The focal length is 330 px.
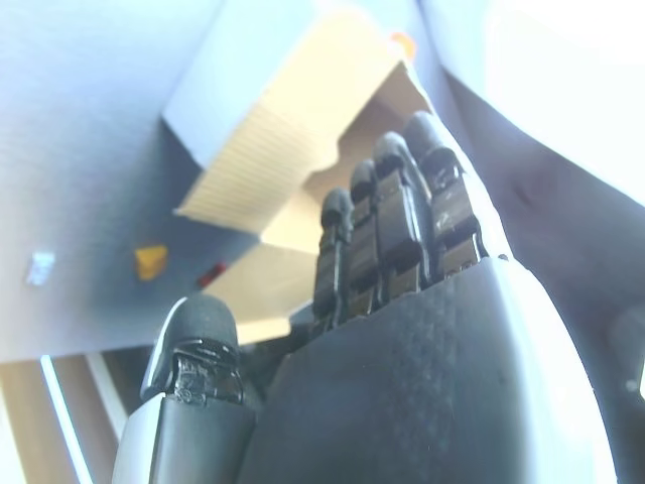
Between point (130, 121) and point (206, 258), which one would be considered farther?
point (206, 258)

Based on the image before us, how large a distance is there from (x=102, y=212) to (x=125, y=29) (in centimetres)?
16.7

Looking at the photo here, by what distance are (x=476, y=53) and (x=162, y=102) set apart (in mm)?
342

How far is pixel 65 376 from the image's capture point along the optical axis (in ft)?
1.98

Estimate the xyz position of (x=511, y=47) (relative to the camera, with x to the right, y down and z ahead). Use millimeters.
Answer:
(176, -222, 348)

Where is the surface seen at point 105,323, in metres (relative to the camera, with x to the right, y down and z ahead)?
(-0.311, 0.085, 0.428)

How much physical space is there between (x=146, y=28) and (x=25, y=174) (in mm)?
149

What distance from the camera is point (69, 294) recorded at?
1.190ft

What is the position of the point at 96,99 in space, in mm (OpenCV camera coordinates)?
(-190, -121, 250)

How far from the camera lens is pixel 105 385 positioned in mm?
643

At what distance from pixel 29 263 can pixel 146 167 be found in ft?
0.47

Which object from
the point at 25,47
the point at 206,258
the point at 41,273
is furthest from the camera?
the point at 206,258

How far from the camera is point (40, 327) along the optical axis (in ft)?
1.21

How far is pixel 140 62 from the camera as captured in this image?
25.1 cm

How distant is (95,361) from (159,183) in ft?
1.76

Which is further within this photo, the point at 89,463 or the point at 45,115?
the point at 89,463

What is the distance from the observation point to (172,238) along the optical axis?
399 mm

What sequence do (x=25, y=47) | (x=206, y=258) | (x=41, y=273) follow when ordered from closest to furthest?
(x=25, y=47) → (x=41, y=273) → (x=206, y=258)

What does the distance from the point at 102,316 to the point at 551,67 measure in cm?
59.0

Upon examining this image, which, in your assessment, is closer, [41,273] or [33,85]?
[33,85]

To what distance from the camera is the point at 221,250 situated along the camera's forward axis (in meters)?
0.47

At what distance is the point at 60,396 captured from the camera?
1.884 ft

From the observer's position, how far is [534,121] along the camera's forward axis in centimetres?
41.5
